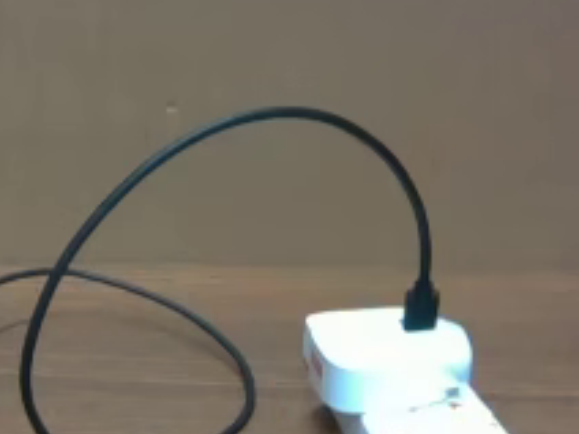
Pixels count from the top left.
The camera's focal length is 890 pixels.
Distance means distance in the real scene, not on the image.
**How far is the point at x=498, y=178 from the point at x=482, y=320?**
The vector from the point at x=498, y=178 to the point at x=482, y=320 has a length of 10.5 cm.

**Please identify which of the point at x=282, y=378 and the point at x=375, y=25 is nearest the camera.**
Of the point at x=375, y=25 and the point at x=282, y=378, the one nearer the lens is the point at x=282, y=378.

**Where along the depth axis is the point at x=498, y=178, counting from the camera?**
The estimated depth of the point at x=498, y=178 from the camera is 63.5 cm.

